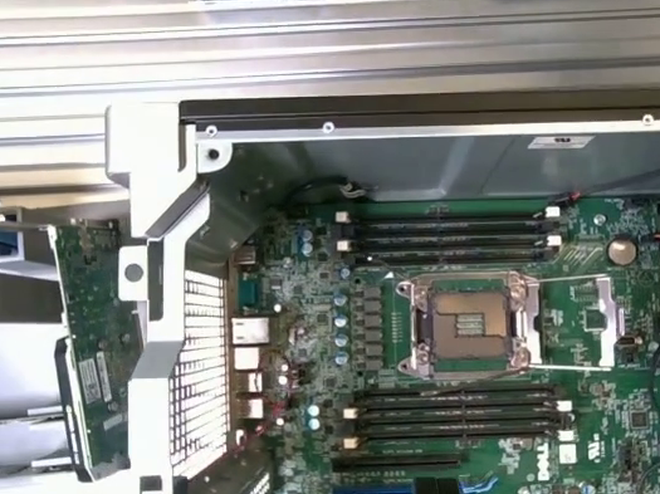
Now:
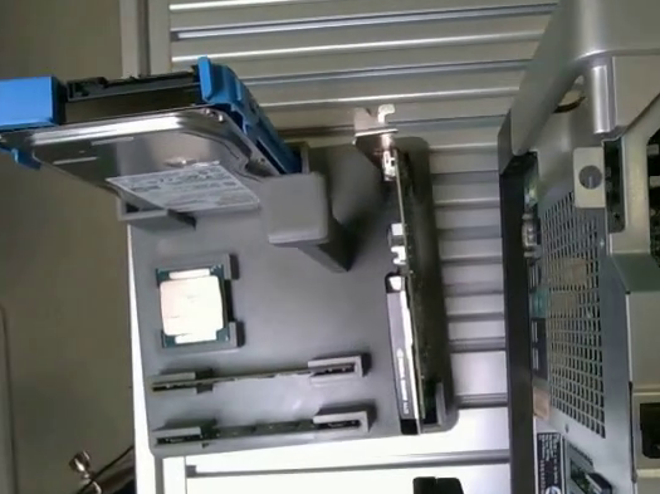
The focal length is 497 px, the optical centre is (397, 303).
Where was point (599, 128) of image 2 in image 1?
[133, 234]
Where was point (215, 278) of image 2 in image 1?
out of view
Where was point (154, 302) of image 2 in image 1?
out of view
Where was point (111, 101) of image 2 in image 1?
out of view
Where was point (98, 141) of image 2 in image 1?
out of view
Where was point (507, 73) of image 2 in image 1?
hidden
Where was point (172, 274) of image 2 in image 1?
out of view
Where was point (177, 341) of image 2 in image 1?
out of view
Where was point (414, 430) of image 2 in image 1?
[89, 478]
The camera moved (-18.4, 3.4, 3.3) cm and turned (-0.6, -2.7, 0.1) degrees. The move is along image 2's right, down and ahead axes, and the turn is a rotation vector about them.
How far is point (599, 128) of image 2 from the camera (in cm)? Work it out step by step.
Same point in image 1: (133, 234)
Lens distortion: small
With the camera's turn undone = (133, 234) rotated by (0.6, 2.7, -0.1) degrees = (162, 231)
Shift in x = 162 - 599 = -437 px
Pixels from centre = 162 - 397 = -235 px
Depth = (focal length * move right - pixels from centre * move ahead) / shift = (497 * (-18.4) - (-235) * 3.3) / (-437) = (-9144.8 - (-775.5)) / (-437) = -8369.3 / (-437) = 19.2 cm
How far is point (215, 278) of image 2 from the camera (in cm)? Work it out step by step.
Same point in image 1: out of view, so can't triangulate
Depth by eye ≈ 33.7 cm
